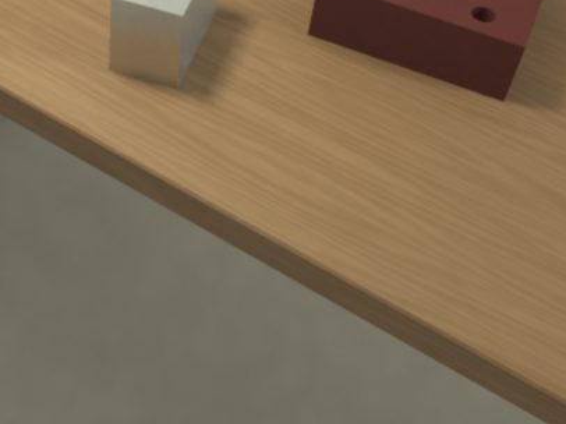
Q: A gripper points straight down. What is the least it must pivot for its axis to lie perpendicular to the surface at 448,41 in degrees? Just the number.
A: 90
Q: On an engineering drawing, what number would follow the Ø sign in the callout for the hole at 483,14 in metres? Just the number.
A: 0.019
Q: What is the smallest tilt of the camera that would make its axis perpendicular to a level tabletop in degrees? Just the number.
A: 42
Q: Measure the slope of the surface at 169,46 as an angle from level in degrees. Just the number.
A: 90
